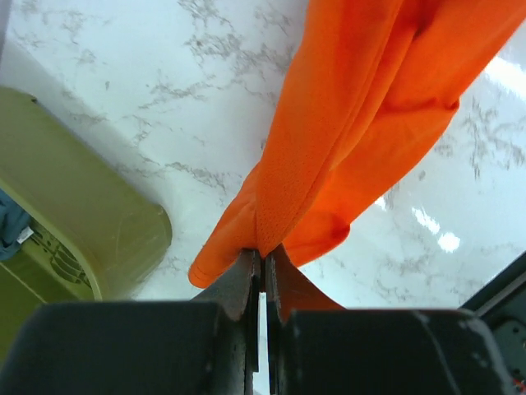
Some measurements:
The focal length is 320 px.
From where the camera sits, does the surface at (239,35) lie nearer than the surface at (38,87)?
yes
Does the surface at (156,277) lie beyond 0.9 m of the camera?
no
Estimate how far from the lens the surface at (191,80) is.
0.394 m
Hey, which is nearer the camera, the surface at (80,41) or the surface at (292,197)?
the surface at (292,197)
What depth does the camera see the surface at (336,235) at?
0.372 m
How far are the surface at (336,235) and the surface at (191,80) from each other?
0.257 m
